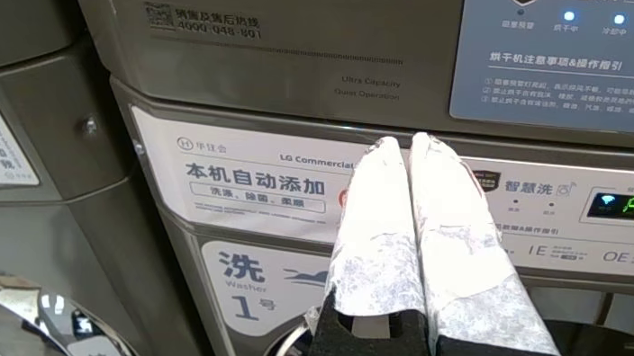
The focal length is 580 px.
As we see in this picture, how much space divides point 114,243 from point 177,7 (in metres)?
0.302

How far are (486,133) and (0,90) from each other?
1.060 ft

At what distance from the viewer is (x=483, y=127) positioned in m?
0.327

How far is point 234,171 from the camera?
401mm

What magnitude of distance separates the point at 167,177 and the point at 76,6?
127 millimetres

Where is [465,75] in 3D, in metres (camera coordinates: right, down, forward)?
(0.078, -0.054, 0.303)

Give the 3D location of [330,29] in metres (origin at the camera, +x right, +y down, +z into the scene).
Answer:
(0.007, -0.076, 0.300)

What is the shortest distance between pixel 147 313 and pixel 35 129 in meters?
0.267

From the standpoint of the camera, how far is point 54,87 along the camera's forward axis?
42.7cm

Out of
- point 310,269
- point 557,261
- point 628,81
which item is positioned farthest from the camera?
point 310,269

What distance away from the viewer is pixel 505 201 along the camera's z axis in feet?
1.211

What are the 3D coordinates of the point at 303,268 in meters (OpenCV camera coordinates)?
(-0.010, 0.071, 0.469)

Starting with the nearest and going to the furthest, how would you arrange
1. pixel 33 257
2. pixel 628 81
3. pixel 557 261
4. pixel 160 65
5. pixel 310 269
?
pixel 628 81, pixel 160 65, pixel 557 261, pixel 310 269, pixel 33 257

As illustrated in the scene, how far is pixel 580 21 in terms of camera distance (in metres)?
0.270

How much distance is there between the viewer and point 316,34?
0.304 meters

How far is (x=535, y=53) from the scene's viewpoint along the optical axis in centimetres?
28.6

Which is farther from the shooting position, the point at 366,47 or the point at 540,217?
the point at 540,217

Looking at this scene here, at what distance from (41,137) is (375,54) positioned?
0.907ft

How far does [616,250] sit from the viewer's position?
38.9cm

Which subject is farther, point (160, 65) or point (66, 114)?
point (66, 114)

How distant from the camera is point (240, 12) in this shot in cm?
30.5

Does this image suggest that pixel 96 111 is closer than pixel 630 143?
No

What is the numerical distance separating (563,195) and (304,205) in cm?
17.1
